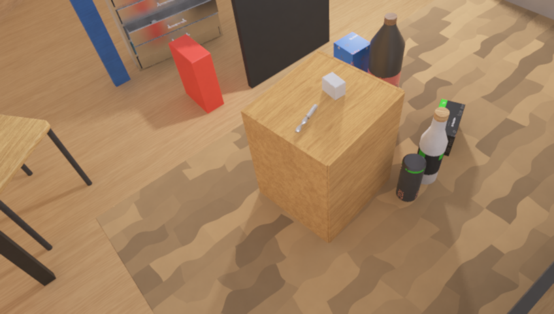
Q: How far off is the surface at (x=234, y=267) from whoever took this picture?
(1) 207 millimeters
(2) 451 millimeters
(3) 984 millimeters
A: 3
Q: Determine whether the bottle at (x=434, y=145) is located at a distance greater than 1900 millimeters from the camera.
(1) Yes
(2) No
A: 2
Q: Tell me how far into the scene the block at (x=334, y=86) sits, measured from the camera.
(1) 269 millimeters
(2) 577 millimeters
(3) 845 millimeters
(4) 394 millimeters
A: 3
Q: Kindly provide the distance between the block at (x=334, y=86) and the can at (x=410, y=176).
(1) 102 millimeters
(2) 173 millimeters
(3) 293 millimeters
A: 3
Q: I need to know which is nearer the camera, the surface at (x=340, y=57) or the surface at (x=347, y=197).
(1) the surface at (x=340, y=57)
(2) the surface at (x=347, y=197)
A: 2
